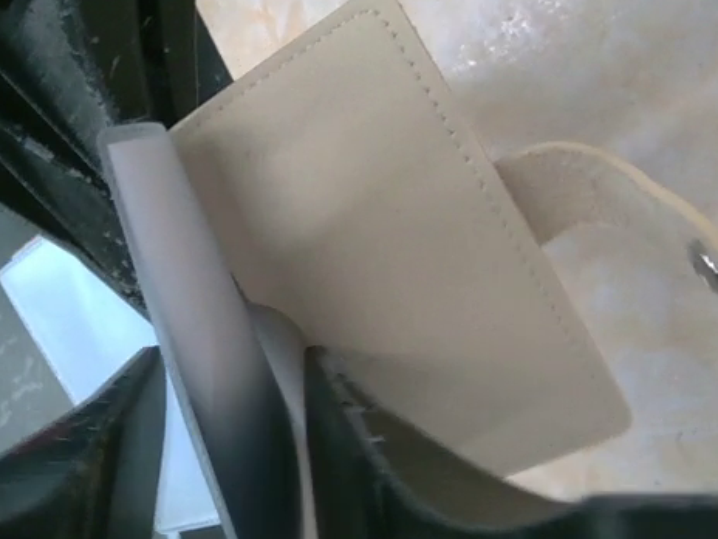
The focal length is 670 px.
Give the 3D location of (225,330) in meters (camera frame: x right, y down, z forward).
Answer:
(-0.024, 0.011, 0.117)

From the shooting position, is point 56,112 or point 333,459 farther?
point 56,112

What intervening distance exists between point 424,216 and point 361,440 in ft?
0.17

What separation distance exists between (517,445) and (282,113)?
0.08 metres

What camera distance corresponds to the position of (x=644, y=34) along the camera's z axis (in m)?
0.26

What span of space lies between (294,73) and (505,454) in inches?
3.55

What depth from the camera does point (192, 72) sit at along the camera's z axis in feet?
0.46

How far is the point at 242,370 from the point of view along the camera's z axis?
0.386 feet

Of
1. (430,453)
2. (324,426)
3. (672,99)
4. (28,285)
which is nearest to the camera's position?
(430,453)

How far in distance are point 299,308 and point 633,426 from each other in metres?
0.17

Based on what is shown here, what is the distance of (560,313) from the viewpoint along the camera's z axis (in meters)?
0.14

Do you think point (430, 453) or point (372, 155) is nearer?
point (430, 453)

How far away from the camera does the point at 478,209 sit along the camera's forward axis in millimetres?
131

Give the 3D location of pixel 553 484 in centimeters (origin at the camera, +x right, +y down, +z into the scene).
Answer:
(7.3, 8.3, 27.2)

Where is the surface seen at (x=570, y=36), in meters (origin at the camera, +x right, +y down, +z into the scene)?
(0.080, -0.090, 0.273)

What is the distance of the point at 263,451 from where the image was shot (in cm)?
11.6

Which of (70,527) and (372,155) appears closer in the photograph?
(70,527)

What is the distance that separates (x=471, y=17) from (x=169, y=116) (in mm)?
194

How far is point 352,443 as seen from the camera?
3.64 inches

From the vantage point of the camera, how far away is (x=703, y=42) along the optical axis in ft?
0.82

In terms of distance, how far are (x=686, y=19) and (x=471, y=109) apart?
0.264ft

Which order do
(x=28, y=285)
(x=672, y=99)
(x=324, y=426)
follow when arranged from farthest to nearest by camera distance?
1. (x=672, y=99)
2. (x=28, y=285)
3. (x=324, y=426)

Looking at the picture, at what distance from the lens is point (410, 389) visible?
144 millimetres
